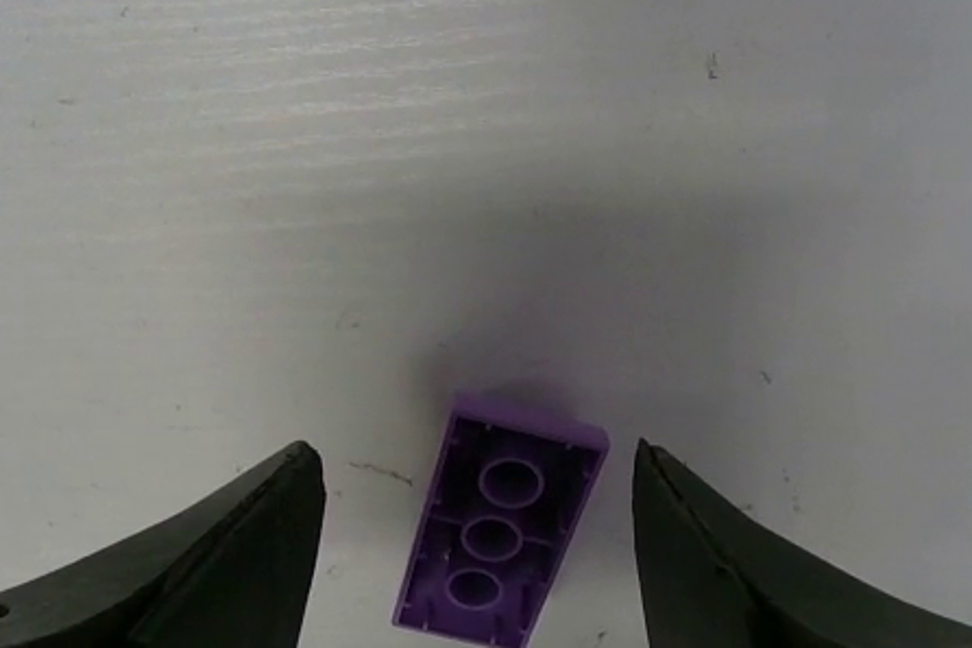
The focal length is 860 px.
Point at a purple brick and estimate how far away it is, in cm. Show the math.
Position in the image: (515, 474)
Endpoints: (425, 505), (567, 546)
Size in pixels = √((567 − 425)² + (546 − 505)²) = 148 px
Actual size ≈ 3.1 cm
Distance from the camera = focal length × actual size ÷ size in pixels = 860 × 3.1 ÷ 148 = 18.0 cm
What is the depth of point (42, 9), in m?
0.149
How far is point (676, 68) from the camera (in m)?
0.150
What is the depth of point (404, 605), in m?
0.190
